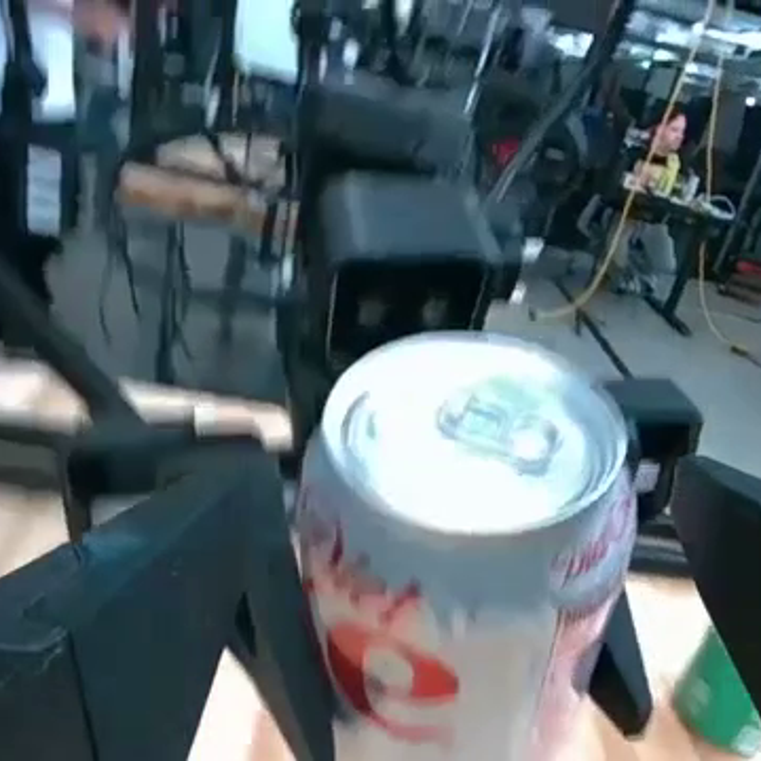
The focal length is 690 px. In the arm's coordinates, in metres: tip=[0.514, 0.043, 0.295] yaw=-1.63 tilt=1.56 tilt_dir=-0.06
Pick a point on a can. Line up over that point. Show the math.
Can: at (463, 552)
Spot straight below the gripper: (478, 505)
Offset right in the image ≈ -0.001 m
Offset up in the image ≈ -0.006 m
Image right, in the arm's axes = (cos(yaw), sin(yaw)) = (cos(-1.63), sin(-1.63)) = (-0.059, -0.998)
Image up, in the arm's axes = (-sin(yaw), cos(yaw)) = (0.998, -0.059)
Move = offset right × image right + offset up × image up = -0.001 × (-0.059, -0.998) + (-0.006) × (0.998, -0.059) = (-0.006, 0.001) m
New position = tip + move = (0.514, 0.043) + (-0.006, 0.001) = (0.508, 0.044) m
Length of the move = √((-0.006)² + 0.001²) = 0.006 m
Lined up already (within 0.02 m)? 0.006 < 0.02, so yes
